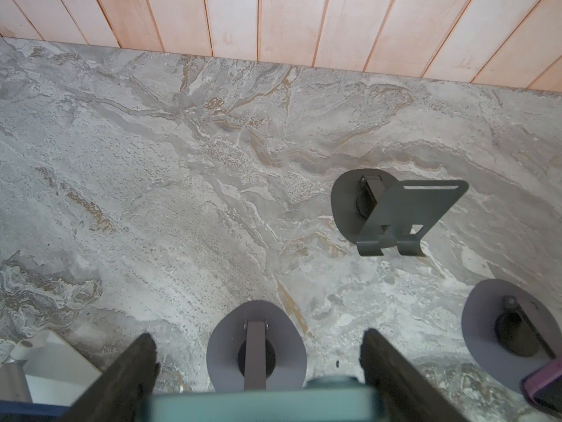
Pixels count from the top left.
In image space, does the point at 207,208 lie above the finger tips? yes
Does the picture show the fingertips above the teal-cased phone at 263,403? yes
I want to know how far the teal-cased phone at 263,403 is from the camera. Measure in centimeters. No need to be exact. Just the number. 7
